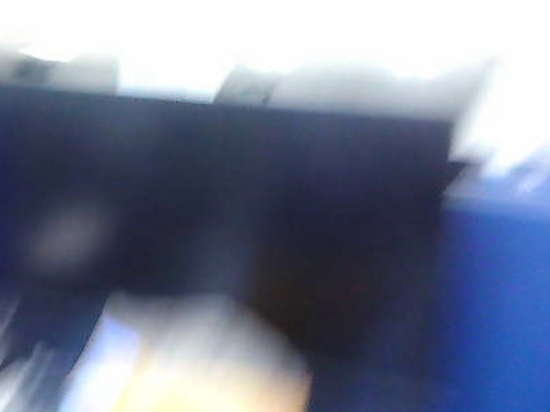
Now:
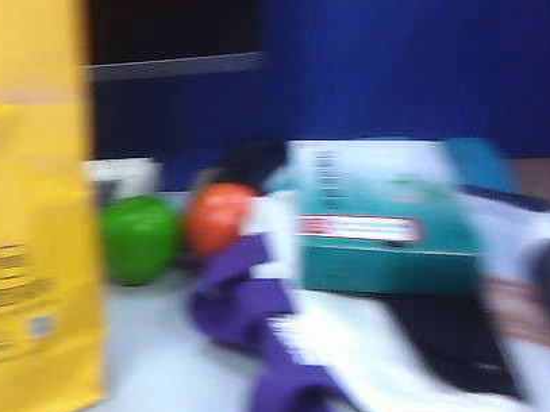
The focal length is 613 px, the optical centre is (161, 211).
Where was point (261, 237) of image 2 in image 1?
out of view
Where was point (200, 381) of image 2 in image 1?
out of view
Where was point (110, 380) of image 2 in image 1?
out of view
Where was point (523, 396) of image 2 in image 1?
out of view
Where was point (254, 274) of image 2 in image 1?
out of view
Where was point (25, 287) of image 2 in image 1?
out of view
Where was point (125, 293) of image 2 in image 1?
out of view
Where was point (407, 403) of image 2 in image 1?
out of view
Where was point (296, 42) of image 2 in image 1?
out of view
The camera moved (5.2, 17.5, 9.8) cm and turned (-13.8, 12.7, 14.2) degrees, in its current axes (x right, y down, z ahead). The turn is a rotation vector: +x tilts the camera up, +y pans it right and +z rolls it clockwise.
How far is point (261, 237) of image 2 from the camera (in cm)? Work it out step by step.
In image 1: out of view, so can't triangulate
Estimated depth ≈ 44.9 cm
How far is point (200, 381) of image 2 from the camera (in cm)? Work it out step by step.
In image 1: out of view, so can't triangulate
Estimated depth ≈ 42.4 cm
